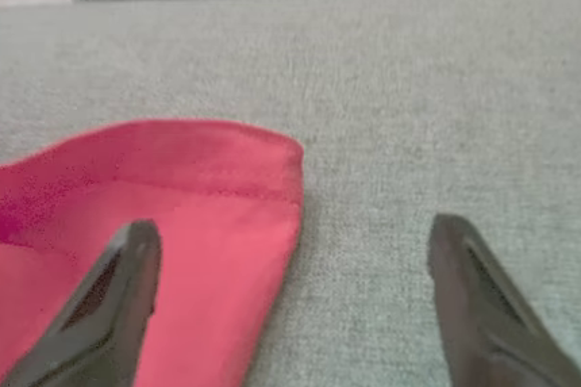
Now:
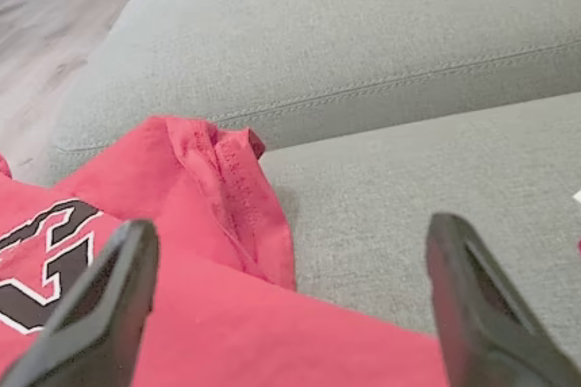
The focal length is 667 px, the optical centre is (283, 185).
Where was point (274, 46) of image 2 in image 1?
out of view
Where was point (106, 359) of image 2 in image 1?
on the gripper
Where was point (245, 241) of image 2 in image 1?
hidden
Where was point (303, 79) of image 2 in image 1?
out of view
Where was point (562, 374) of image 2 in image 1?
on the gripper
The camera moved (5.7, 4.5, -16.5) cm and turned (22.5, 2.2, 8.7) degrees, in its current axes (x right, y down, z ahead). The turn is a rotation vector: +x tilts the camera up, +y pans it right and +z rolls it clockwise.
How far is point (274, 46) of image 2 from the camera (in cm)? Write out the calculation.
Same point in image 1: out of view, so can't triangulate
Depth by eye: about 60.6 cm
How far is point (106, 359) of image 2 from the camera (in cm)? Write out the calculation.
Same point in image 1: it moves with the camera, so can't triangulate
Depth by eye: about 8.3 cm
